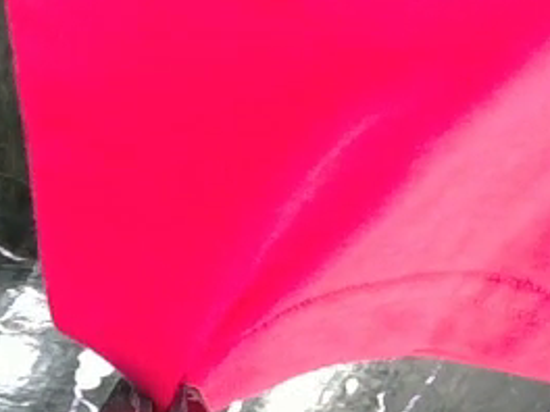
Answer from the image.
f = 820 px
pixel (x=9, y=269) depth from viewpoint: 168 mm.
3D distance between pixel (x=328, y=161) and pixel (x=455, y=367): 72 mm.
how much farther pixel (x=394, y=367) is than pixel (x=328, y=161): 31 mm.
